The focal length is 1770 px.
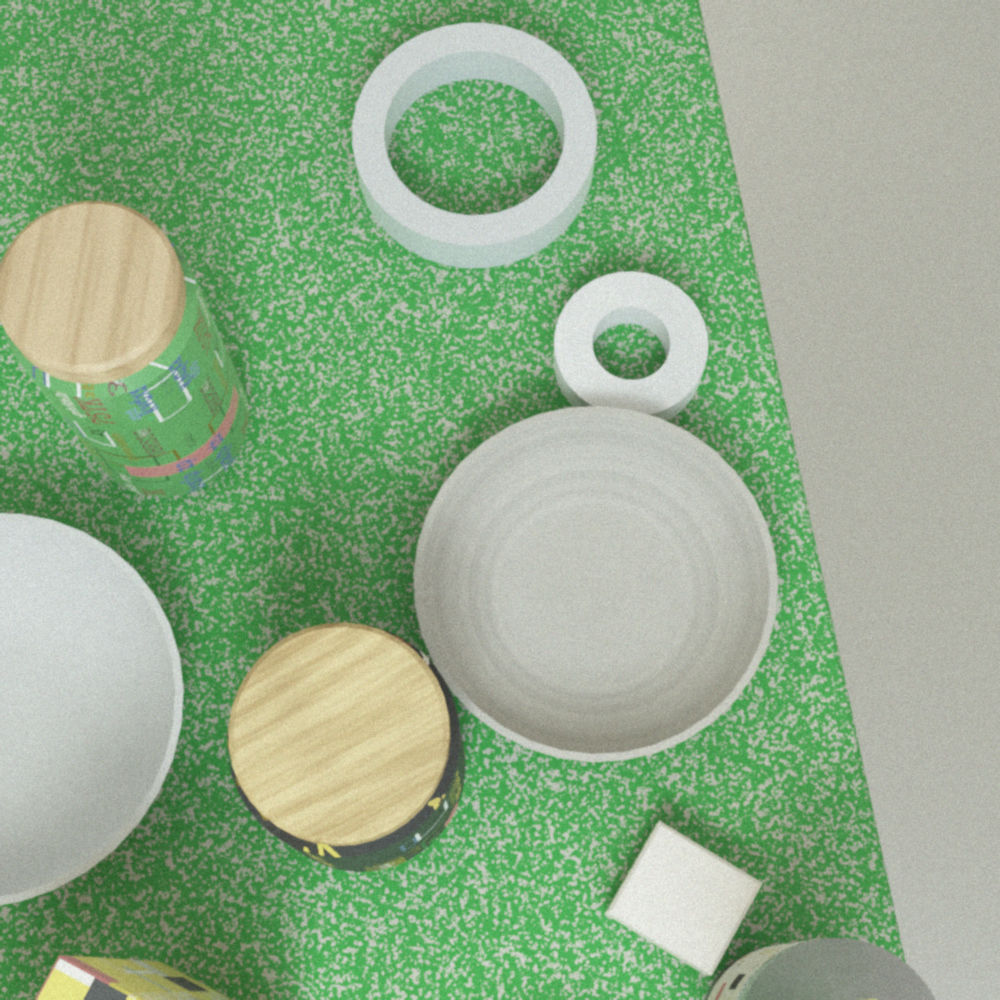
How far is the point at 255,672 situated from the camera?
594mm

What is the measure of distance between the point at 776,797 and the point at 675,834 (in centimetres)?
5.0

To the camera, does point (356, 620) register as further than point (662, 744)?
Yes

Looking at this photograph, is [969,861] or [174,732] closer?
[174,732]

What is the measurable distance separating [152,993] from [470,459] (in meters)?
0.24

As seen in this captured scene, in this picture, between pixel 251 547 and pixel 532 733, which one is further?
pixel 251 547

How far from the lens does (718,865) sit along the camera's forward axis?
663 mm

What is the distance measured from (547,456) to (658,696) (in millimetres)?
106

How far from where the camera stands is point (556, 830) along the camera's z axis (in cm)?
68.8

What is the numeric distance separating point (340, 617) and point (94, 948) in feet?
0.52

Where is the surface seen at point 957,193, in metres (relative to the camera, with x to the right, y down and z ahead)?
(0.383, -0.256, 1.477)

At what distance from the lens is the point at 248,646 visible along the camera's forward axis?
0.71 m

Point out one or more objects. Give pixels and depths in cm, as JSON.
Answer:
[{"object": "block", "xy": [683, 898], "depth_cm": 66.0}]

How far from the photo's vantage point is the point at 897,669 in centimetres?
137.1

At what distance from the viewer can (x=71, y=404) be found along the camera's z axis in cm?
60.9

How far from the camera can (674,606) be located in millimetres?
707

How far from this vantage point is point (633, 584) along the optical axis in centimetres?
70.9

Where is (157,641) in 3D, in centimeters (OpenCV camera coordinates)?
(-13.1, 5.4, 67.5)
